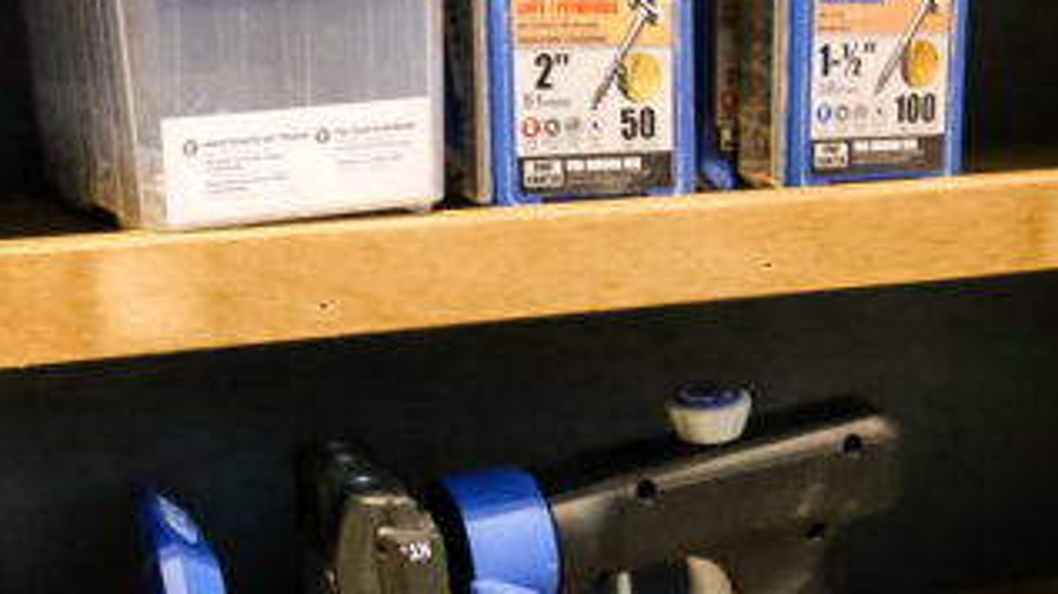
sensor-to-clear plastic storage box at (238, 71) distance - 0.869 m
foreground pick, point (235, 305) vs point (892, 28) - point (235, 305)
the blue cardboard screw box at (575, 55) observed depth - 0.930 m
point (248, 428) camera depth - 1.115 m
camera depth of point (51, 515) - 1.080 m
